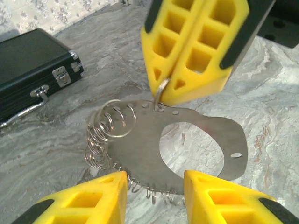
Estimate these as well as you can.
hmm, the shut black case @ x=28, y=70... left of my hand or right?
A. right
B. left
B
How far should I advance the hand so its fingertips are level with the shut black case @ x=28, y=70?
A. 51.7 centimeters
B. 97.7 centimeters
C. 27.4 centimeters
C
